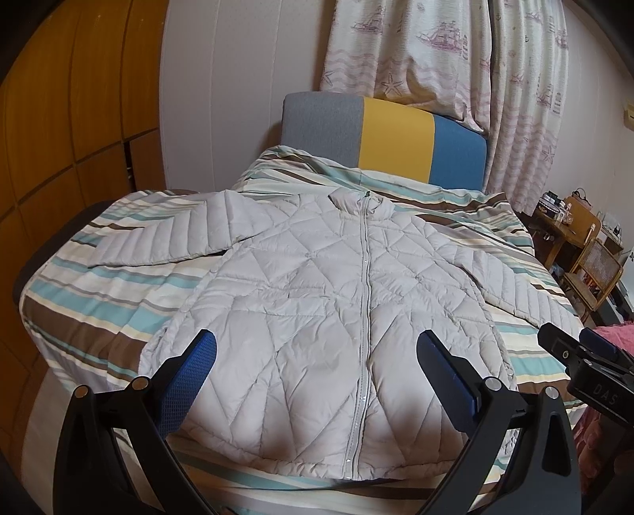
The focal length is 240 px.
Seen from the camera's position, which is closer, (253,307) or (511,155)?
(253,307)

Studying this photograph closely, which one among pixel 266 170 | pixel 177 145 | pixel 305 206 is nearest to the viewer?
pixel 305 206

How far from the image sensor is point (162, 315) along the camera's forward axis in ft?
1.06

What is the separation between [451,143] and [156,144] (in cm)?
185.8

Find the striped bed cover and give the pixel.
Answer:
(91, 301)

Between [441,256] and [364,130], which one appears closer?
[441,256]

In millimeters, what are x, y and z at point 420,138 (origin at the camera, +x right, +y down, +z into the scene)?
(507, -641, 1040)

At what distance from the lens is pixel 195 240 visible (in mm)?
427

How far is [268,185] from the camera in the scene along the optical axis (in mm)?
746

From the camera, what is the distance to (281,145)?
1070mm

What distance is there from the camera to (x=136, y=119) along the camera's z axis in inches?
38.91

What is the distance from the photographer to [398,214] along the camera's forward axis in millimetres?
603

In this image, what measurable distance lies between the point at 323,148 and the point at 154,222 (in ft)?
2.73

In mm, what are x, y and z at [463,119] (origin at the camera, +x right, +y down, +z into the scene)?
(812, -822, 1021)

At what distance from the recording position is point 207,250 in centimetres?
41.3

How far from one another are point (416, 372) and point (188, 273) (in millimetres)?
390

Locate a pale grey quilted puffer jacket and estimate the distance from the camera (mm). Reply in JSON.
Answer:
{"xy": [317, 301], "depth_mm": 334}

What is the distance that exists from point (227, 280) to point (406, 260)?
12.93 inches

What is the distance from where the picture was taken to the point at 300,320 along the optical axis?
0.30 metres
